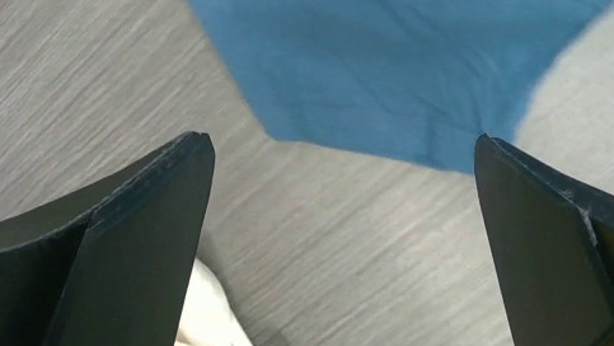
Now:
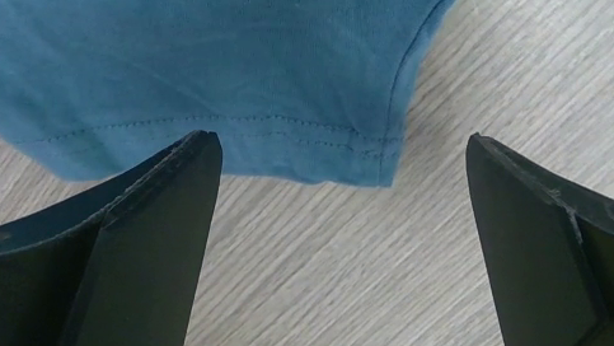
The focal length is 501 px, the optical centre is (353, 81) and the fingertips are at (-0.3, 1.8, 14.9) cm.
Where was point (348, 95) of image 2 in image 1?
[481, 107]
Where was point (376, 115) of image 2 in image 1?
[498, 125]
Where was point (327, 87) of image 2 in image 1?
[468, 98]
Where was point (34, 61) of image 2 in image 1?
[287, 50]
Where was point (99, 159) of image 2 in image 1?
[300, 125]
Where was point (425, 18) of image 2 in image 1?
[544, 58]
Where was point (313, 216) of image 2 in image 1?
[434, 199]
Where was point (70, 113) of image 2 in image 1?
[294, 90]
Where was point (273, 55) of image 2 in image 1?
[437, 70]
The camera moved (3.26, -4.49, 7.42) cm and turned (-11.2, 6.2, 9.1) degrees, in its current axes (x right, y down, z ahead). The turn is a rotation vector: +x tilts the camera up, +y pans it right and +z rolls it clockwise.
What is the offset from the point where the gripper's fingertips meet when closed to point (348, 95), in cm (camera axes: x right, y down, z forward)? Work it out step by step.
Match in image 1: (481, 107)
Lens distortion: small
With the camera's turn undone = (481, 107) rotated by (11.2, -6.2, -9.1) degrees = (421, -7)
Disparity in y = -7 - 95 = -102 px
Pixels from centre = -7 - 81 = -88 px
Depth = (focal length * move down - pixels from centre * move ahead) / disparity = (501 * (-4.49) - (-88) * 7.42) / (-102) = (-2249.49 - (-652.96)) / (-102) = -1596.53 / (-102) = 15.7 cm
Right of the camera = (x - centre x) * depth / focal length = (348 - 353) * 15.7 / 501 = -0.2 cm
Down from the camera = (y - centre y) * depth / focal length = (95 - 81) * 15.7 / 501 = 0.4 cm
From the fingertips = (right, down, depth) - fingertips = (-0.2, 0.4, 15.7) - (-0.3, 1.8, 14.9) = (0.1, -1.4, 0.8) cm
Between the fingers? no
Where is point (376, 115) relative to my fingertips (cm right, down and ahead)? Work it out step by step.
Match in image 1: (498, 125)
Lens distortion: small
With the camera's turn undone = (498, 125) rotated by (11.2, -6.2, -9.1) degrees = (439, 8)
Disparity in y = 8 - 115 = -107 px
Pixels from centre = 8 - 81 = -73 px
Depth = (focal length * move down - pixels from centre * move ahead) / disparity = (501 * (-4.49) - (-73) * 7.42) / (-107) = (-2249.49 - (-541.66)) / (-107) = -1707.83 / (-107) = 16.0 cm
Right of the camera = (x - centre x) * depth / focal length = (376 - 353) * 16.0 / 501 = 0.7 cm
Down from the camera = (y - centre y) * depth / focal length = (115 - 81) * 16.0 / 501 = 1.1 cm
From the fingertips = (right, down, depth) - fingertips = (0.7, 1.1, 16.0) - (-0.3, 1.8, 14.9) = (1.0, -0.7, 1.1) cm
Between the fingers? maybe
